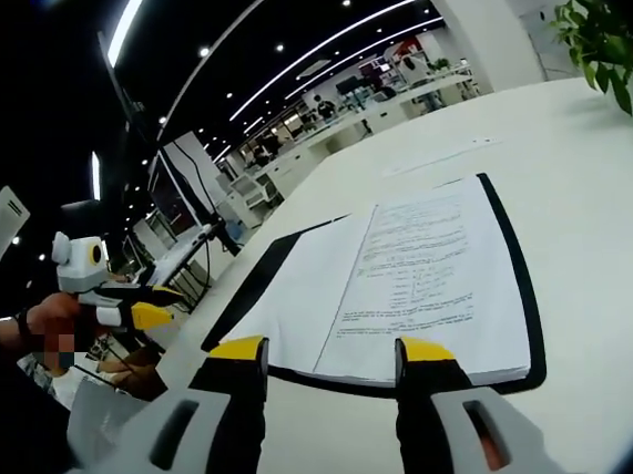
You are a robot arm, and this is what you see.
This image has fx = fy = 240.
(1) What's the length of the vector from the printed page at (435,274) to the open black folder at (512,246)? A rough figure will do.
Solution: 9 cm
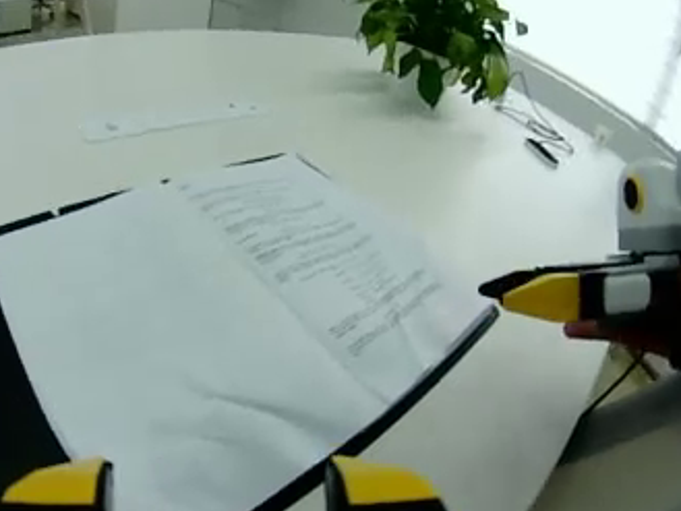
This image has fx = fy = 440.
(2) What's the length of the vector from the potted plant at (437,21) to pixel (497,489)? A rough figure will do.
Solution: 85 cm
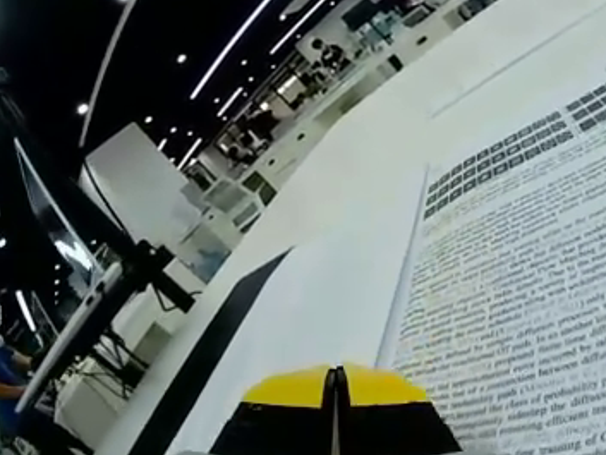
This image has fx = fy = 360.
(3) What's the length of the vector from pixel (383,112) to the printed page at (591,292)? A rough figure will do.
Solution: 56 cm
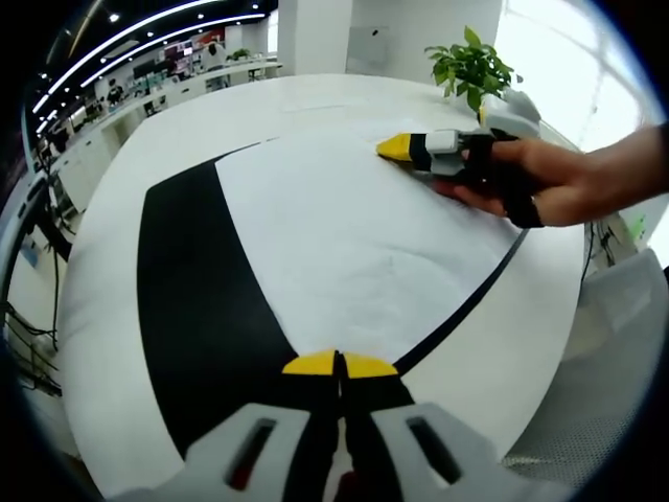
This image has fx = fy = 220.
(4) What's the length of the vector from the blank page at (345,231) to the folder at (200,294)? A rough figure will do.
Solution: 12 cm
